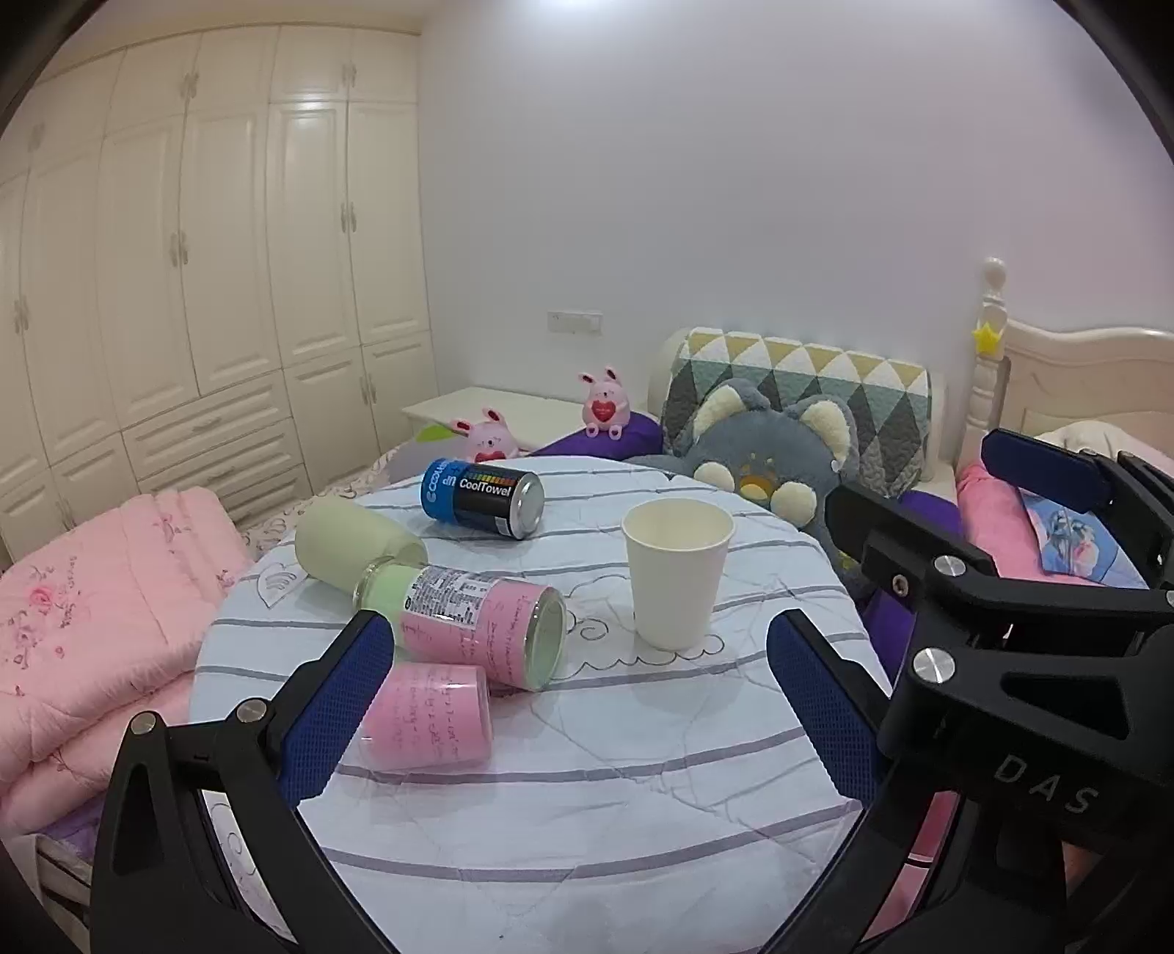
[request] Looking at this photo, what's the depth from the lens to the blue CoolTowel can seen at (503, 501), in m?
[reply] 0.403 meters
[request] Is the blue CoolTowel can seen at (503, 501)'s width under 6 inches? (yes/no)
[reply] yes
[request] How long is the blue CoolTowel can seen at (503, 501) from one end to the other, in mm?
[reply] 125 millimeters
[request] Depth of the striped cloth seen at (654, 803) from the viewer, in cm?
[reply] 18.6 centimeters
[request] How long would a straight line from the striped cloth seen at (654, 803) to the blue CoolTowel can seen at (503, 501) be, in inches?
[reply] 11.1 inches
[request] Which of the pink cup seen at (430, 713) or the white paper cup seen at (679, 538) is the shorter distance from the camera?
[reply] the pink cup
